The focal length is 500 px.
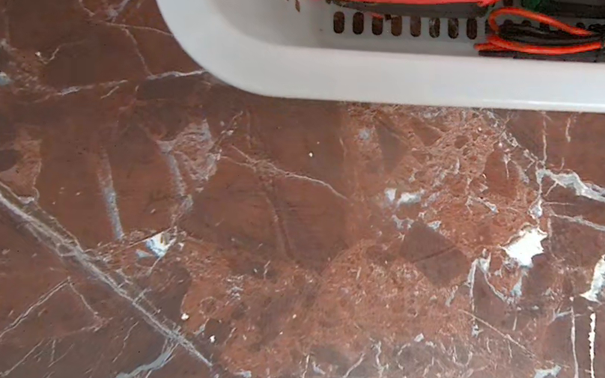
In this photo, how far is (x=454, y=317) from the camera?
238 mm

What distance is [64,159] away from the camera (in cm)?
25.6

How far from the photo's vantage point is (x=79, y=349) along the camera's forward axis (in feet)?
0.833

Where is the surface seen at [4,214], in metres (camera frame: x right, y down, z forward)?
(-0.128, 0.008, 0.258)

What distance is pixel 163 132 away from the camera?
0.827ft

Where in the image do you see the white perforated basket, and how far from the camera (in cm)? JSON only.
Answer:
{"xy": [463, 84], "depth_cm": 13.6}

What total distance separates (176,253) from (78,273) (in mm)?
42

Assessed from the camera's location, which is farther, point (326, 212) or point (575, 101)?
point (326, 212)

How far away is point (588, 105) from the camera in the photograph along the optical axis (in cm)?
13.2

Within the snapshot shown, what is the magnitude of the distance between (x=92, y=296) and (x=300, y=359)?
3.78 inches

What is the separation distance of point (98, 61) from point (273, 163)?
94 mm

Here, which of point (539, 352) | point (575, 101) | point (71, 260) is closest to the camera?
point (575, 101)

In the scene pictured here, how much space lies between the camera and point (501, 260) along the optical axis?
236 millimetres

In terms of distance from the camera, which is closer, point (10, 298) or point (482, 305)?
point (482, 305)

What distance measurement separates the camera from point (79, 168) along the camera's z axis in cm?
25.5

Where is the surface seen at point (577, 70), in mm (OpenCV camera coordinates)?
(80, -32, 133)

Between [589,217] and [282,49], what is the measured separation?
0.180 meters

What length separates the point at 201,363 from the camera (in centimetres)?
24.9
